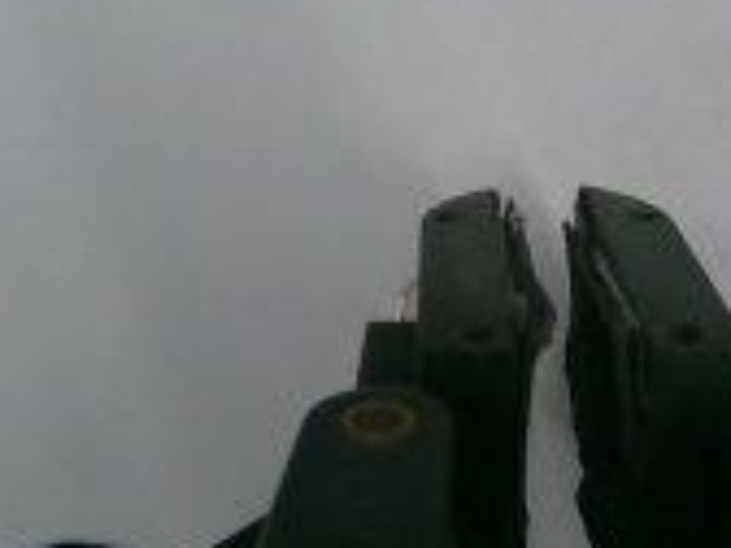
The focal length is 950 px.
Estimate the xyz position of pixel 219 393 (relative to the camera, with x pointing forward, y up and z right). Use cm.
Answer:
(13.3, -1.6, -1.9)

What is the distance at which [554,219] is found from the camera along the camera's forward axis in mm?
128

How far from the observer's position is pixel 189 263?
0.136 metres

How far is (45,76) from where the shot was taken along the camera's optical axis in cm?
14.4

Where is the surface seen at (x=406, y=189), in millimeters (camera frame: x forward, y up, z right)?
(132, 12, 6)

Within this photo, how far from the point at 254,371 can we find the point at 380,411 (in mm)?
62

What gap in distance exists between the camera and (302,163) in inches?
5.32

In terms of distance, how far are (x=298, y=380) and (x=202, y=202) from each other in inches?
1.14

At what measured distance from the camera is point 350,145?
0.134 m

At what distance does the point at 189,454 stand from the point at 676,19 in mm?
90

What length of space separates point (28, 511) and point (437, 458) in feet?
0.288

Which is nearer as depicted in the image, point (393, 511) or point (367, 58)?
point (393, 511)

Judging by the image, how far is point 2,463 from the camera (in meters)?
0.137

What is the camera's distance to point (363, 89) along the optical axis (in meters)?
0.135

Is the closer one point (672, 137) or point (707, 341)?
point (707, 341)

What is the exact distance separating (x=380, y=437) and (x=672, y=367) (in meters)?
0.023

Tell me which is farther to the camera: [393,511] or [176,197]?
[176,197]

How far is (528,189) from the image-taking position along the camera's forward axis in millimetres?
129

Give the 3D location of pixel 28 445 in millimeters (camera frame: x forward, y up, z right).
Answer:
(137, -23, -46)

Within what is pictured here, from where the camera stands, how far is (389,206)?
132mm
